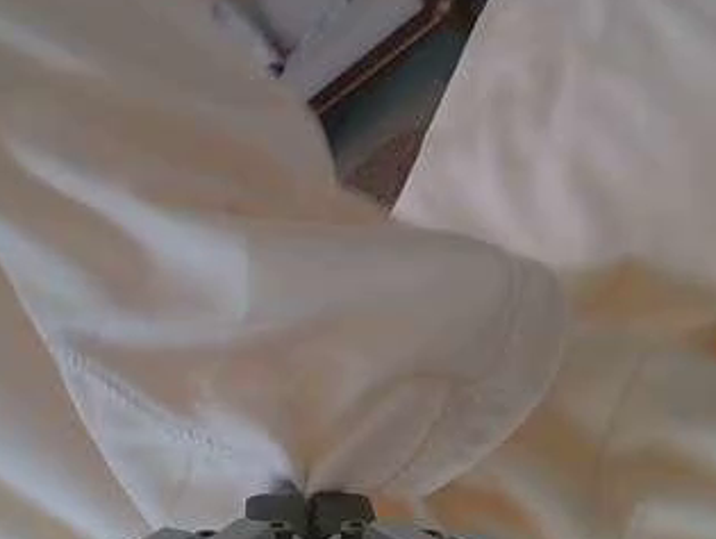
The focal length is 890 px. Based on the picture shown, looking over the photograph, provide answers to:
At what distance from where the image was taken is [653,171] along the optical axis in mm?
555

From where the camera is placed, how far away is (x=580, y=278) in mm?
537

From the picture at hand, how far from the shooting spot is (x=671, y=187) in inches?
20.91

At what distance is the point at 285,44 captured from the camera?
11.795ft

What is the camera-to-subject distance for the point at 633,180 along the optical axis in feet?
1.854

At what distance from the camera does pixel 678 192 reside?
52.6 centimetres

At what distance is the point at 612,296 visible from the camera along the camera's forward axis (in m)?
0.504

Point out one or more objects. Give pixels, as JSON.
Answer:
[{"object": "clothes", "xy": [294, 324]}]

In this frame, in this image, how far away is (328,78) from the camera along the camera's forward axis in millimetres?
3181
